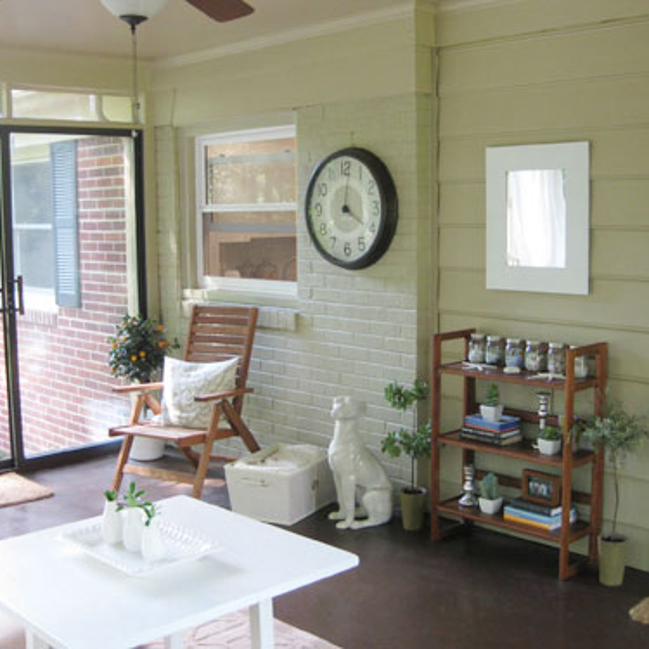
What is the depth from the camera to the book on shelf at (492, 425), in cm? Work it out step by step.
Edges: (463, 421), (520, 424)
True size across the line of sight ≈ 24.8 cm
Size in the image = √((520 − 463)² + (424 − 421)²) = 57 px
Focal length ≈ 970 px
Depth = focal length × true size / size in the image = 970 × 24.8 / 57 = 422.0 cm
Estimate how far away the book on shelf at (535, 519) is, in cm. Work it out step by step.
Edges: (503, 516), (576, 520)
True size across the line of sight ≈ 30.8 cm
Size in the image = √((576 − 503)² + (520 − 516)²) = 73 px
Depth = focal length × true size / size in the image = 970 × 30.8 / 73 = 409.3 cm
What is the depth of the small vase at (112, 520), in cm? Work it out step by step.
Edges: (111, 501), (111, 546)
True size across the line of sight ≈ 13.6 cm
Size in the image = 546 − 501 = 45 px
Depth = focal length × true size / size in the image = 970 × 13.6 / 45 = 293.2 cm
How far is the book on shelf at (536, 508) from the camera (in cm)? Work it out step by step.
Edges: (508, 502), (560, 512)
True size across the line of sight ≈ 22.5 cm
Size in the image = √((560 − 508)² + (512 − 502)²) = 53 px
Depth = focal length × true size / size in the image = 970 × 22.5 / 53 = 411.8 cm
